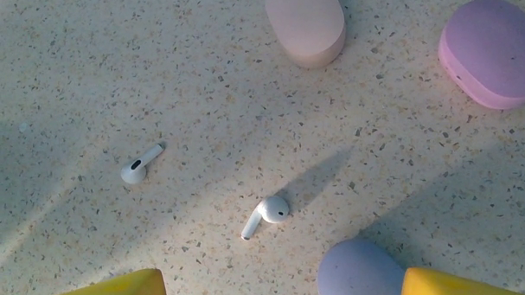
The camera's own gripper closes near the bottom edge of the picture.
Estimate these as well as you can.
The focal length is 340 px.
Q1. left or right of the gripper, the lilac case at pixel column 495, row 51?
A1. right

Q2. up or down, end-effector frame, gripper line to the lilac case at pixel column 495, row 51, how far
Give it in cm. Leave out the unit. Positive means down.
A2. -4.7

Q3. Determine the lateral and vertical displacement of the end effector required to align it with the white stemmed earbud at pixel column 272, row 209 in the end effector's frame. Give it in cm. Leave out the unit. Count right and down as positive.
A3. -0.5, 3.8

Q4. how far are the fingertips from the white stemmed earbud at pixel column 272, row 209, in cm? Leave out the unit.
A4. 10.0

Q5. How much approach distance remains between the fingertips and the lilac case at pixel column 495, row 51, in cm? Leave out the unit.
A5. 10.6

